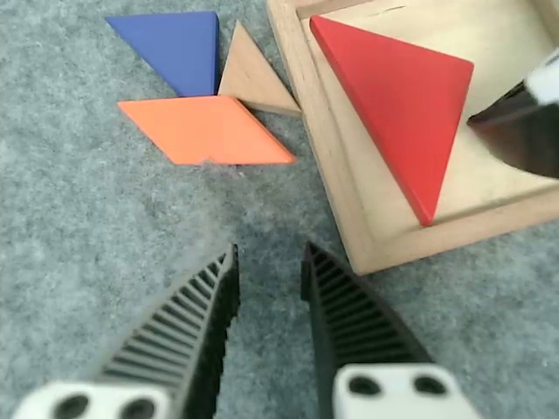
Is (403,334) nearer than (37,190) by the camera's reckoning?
Yes

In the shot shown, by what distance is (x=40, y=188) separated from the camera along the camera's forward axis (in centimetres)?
15.2

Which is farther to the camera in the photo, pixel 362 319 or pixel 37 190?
pixel 37 190

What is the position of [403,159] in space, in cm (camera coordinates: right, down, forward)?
(4.5, -1.9, 14.1)

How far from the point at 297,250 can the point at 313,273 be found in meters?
0.031

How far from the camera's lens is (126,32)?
0.157 metres

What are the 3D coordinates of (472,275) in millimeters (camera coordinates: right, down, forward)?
(68, 22, 139)

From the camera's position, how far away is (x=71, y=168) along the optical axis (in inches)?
6.03

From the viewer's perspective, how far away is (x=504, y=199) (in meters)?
0.143

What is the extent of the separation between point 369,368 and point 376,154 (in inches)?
3.57

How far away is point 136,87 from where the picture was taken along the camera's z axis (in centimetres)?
15.9

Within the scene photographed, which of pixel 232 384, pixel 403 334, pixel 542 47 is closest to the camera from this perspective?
pixel 403 334

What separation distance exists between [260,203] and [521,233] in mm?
95

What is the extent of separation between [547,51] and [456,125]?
53mm

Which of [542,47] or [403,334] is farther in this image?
[542,47]

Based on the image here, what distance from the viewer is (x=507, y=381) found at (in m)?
0.132

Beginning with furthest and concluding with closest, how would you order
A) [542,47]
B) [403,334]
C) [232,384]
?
1. [542,47]
2. [232,384]
3. [403,334]

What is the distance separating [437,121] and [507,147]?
0.030 meters

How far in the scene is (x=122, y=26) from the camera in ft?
0.517

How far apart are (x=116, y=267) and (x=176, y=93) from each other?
7.1cm

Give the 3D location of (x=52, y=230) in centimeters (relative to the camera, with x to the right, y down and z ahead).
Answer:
(-8.4, 0.7, 14.8)

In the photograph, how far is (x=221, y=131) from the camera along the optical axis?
14.5 centimetres

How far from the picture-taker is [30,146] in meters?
0.156
